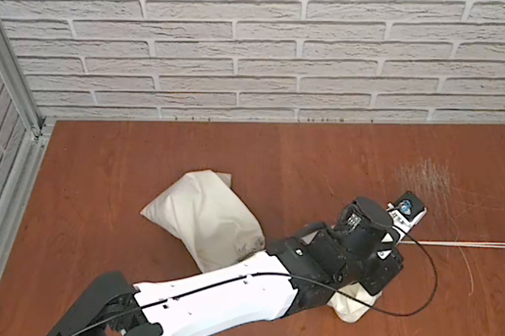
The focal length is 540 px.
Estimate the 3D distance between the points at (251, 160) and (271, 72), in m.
0.19
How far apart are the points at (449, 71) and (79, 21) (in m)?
0.77
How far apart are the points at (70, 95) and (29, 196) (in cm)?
24.8
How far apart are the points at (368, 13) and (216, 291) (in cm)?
71.6
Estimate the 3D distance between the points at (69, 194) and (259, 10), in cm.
53.2
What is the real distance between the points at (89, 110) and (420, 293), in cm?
82.2
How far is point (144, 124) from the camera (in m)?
1.23
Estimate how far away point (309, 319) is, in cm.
93.6
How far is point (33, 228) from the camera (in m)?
1.05
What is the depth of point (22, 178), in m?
1.18
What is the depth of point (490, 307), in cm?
95.6
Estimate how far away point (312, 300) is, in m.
0.61
